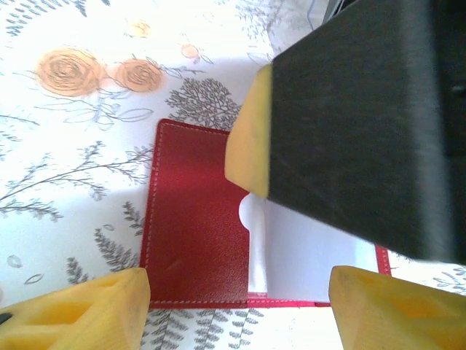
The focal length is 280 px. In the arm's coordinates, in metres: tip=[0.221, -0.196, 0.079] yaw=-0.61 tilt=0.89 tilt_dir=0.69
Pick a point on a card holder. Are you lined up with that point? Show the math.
Card holder: pixel (193, 218)
Where the gripper would land, going straight down: (200, 285)
Gap right in the picture: about -0.006 m
Gap up in the picture: about 0.036 m
Picture right, in the arm's axes = (cos(yaw), sin(yaw)) = (cos(-0.61), sin(-0.61)) = (0.820, -0.573)
Picture up, in the arm's axes = (-sin(yaw), cos(yaw)) = (0.573, 0.820)
Move = gap right * picture right + gap up * picture up = -0.006 * (0.820, -0.573) + 0.036 * (0.573, 0.820) = (0.016, 0.033) m
Goal = tip + move = (0.221, -0.196) + (0.016, 0.033) = (0.237, -0.163) m
Distance to move = sqrt(0.016^2 + 0.033^2) = 0.037 m
Lined up (within 0.02 m)? 0.037 >= 0.02, so no
